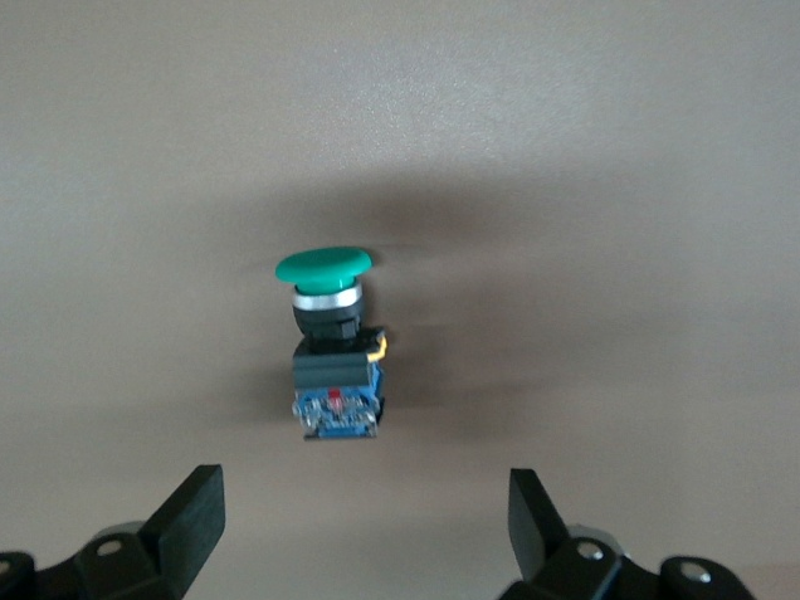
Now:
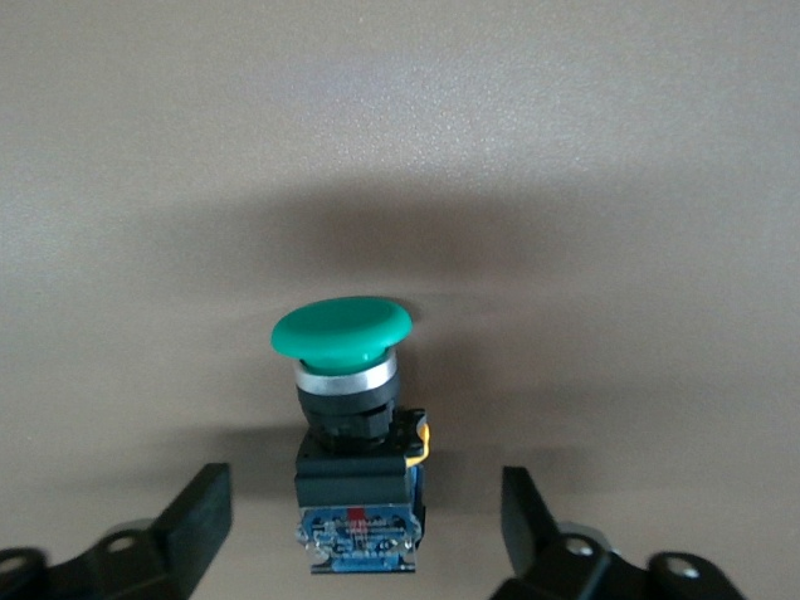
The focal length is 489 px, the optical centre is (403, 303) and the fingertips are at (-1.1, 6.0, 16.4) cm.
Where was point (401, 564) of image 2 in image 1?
[366, 431]
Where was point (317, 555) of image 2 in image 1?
[308, 427]
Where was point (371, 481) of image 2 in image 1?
[344, 370]
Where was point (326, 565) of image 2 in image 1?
[314, 434]
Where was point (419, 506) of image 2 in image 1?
[379, 392]
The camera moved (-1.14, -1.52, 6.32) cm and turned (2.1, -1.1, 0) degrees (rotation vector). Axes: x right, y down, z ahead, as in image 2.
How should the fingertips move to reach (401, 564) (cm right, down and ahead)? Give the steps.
Match in image 1: (366, 431)
Lens distortion: small
Without the rotation = (366, 431) rotated by (-2.1, 1.1, 0) degrees = (375, 450)
Disparity in y = 450 - 564 = -114 px
Pixels from centre = 450 - 303 = 147 px
Depth = (focal length · move down - pixels from centre · move ahead) / disparity = (489 · (-1.52) - 147 · 6.32) / (-114) = (-743.28 - 929.04) / (-114) = -1672.32 / (-114) = 14.7 cm
Right of the camera = (x - centre x) · depth / focal length = (401 - 403) · 14.7 / 489 = -0.1 cm
Down from the camera = (y - centre y) · depth / focal length = (564 - 303) · 14.7 / 489 = 7.8 cm
From the fingertips = (right, down, depth) - fingertips = (-0.1, 7.8, 14.7) - (-1.1, 6.0, 16.4) = (1.0, 1.8, -1.7) cm
Between the fingers? maybe
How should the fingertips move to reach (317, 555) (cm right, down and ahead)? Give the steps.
Match in image 1: (308, 427)
Lens distortion: small
Without the rotation = (308, 427) rotated by (-2.1, 1.1, 0) degrees = (317, 446)
Disparity in y = 446 - 555 = -109 px
Pixels from centre = 446 - 303 = 143 px
Depth = (focal length · move down - pixels from centre · move ahead) / disparity = (489 · (-1.52) - 143 · 6.32) / (-109) = (-743.28 - 903.76) / (-109) = -1647.04 / (-109) = 15.1 cm
Right of the camera = (x - centre x) · depth / focal length = (317 - 403) · 15.1 / 489 = -2.7 cm
Down from the camera = (y - centre y) · depth / focal length = (555 - 303) · 15.1 / 489 = 7.8 cm
From the fingertips = (right, down, depth) - fingertips = (-2.7, 7.8, 15.1) - (-1.1, 6.0, 16.4) = (-1.6, 1.8, -1.3) cm
Between the fingers? maybe
